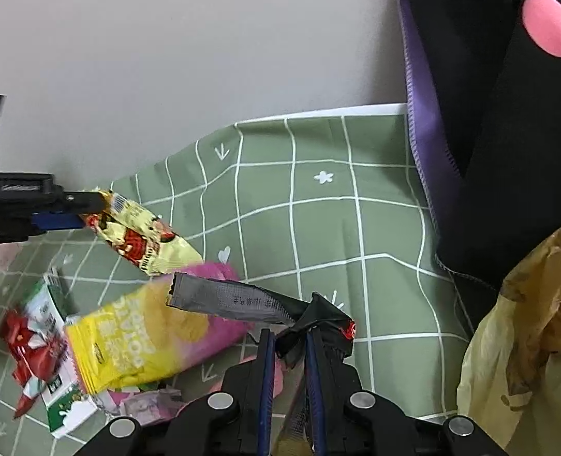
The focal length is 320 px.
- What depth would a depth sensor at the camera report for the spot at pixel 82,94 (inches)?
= 10.6
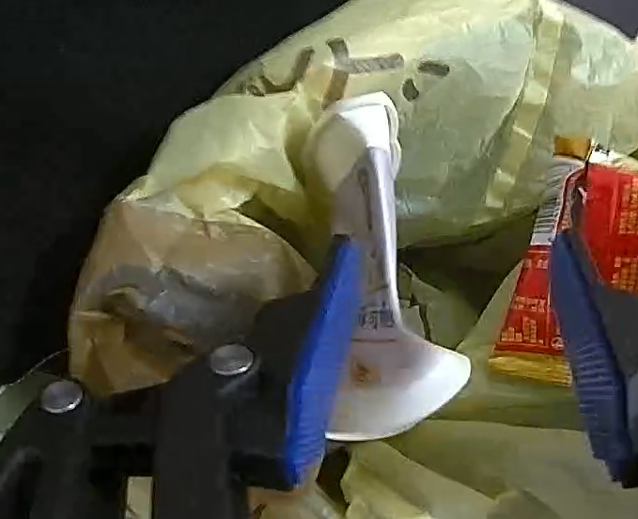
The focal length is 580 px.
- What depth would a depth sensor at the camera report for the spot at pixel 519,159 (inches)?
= 7.1
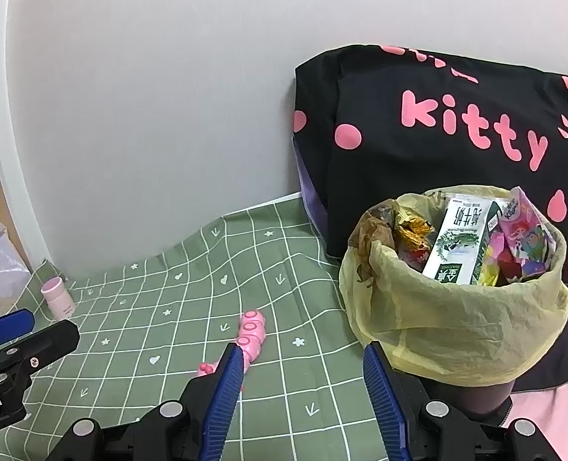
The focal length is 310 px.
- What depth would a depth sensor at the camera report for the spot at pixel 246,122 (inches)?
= 19.0
